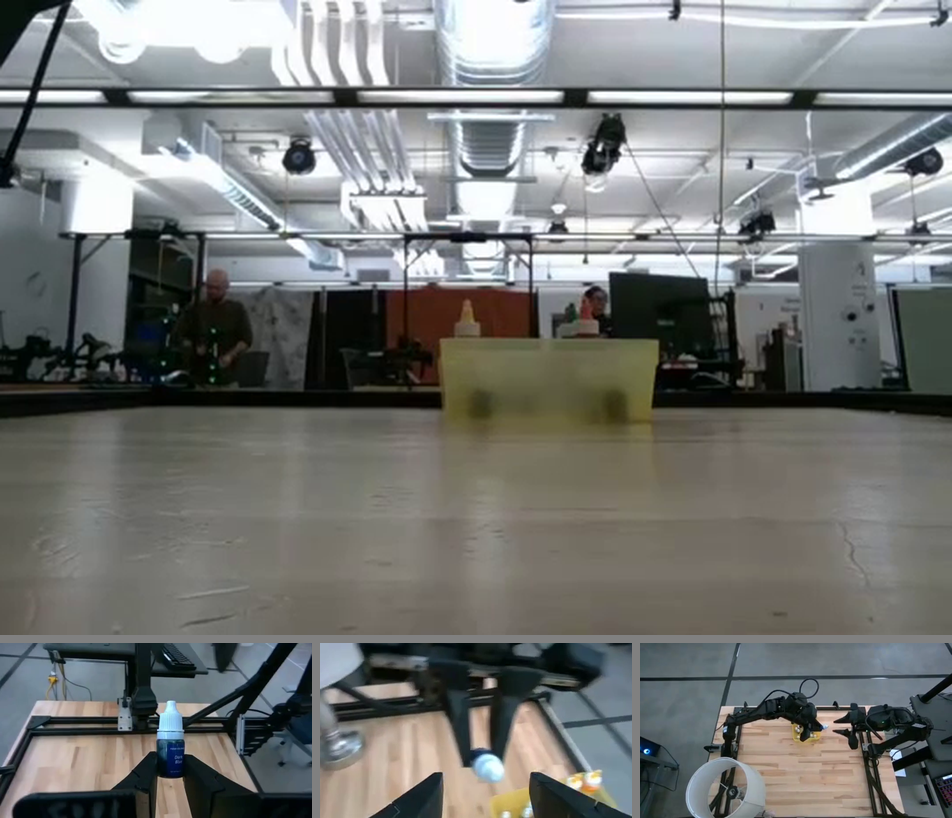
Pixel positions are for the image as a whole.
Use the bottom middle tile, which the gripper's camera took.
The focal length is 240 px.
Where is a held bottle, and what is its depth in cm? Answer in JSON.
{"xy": [485, 766], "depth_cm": 14.7}
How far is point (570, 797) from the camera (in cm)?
8.1
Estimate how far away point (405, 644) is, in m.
0.16
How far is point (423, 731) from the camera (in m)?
0.73
